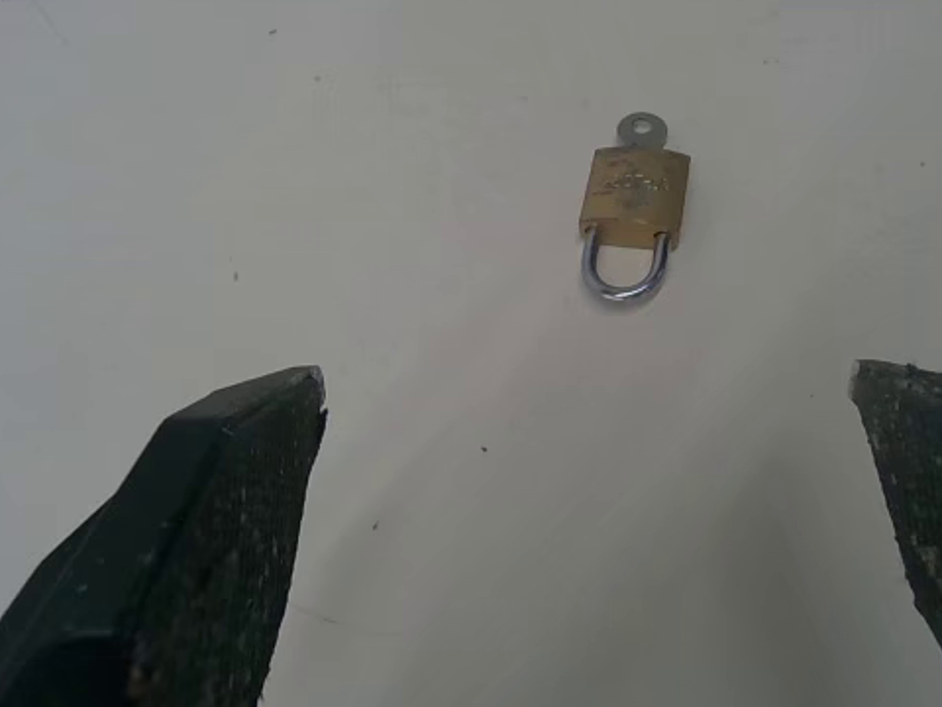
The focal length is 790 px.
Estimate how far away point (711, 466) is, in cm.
15.0
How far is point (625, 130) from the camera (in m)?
0.190
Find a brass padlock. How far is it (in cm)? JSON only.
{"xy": [634, 197], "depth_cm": 17.3}
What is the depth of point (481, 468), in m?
0.161
